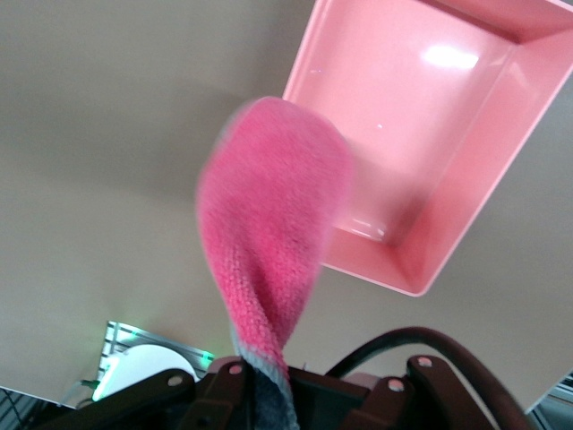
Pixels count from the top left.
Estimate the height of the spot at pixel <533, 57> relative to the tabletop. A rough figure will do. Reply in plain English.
Measured up from the tabletop, the spot at pixel <533, 57> is at 3 cm.

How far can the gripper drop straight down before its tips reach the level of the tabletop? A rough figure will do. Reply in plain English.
The tool tip's height over the tabletop is 33 cm.

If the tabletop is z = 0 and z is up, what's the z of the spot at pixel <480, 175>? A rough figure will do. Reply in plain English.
Measured up from the tabletop, the spot at pixel <480, 175> is at 7 cm.

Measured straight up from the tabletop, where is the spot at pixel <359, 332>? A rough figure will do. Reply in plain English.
Measured up from the tabletop, the spot at pixel <359, 332> is at 0 cm.

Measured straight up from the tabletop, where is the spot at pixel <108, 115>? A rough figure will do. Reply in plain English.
Measured up from the tabletop, the spot at pixel <108, 115> is at 0 cm.

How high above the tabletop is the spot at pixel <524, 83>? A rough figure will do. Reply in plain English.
Relative to the tabletop, the height of the spot at pixel <524, 83> is 5 cm.

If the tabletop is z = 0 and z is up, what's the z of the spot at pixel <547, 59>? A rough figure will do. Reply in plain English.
Relative to the tabletop, the height of the spot at pixel <547, 59> is 6 cm.

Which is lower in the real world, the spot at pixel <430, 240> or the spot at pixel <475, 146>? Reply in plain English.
The one that's lower is the spot at pixel <475, 146>.

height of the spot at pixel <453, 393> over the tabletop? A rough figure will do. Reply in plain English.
The spot at pixel <453, 393> is 39 cm above the tabletop.

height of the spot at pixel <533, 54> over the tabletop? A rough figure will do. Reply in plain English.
The spot at pixel <533, 54> is 3 cm above the tabletop.

